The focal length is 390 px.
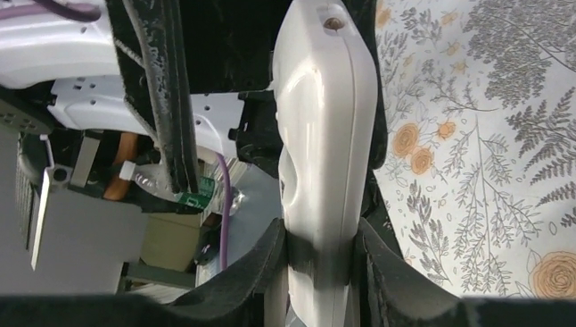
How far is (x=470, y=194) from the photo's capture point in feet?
1.027

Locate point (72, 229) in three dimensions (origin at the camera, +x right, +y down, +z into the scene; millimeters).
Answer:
(-1020, 314, 1912)

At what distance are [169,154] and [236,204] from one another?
726 millimetres

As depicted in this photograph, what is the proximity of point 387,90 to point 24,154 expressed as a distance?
0.583m

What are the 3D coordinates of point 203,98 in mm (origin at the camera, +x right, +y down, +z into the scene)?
(-89, -69, 427)

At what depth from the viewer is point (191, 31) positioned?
16.0 cm

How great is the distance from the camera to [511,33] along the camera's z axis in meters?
0.330

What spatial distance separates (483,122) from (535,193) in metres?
0.085

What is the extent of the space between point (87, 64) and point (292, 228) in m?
0.292

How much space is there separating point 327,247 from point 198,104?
336 millimetres

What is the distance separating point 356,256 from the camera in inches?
4.30

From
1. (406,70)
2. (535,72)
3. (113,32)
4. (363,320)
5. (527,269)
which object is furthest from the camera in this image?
(406,70)

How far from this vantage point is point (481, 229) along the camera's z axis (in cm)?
29.3

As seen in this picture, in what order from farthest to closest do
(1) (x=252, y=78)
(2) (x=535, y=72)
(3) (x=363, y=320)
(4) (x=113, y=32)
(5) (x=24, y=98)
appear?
1. (5) (x=24, y=98)
2. (2) (x=535, y=72)
3. (1) (x=252, y=78)
4. (4) (x=113, y=32)
5. (3) (x=363, y=320)

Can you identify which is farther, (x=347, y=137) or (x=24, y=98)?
(x=24, y=98)

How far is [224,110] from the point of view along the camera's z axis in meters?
0.425

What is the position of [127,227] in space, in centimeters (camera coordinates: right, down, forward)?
(-82.7, 33.2, 205.9)

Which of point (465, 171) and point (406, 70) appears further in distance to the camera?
point (406, 70)

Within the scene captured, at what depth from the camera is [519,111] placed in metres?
0.298

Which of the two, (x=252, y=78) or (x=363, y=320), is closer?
(x=363, y=320)

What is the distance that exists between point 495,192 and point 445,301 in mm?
263

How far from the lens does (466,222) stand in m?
0.308

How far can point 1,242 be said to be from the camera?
157.6 centimetres
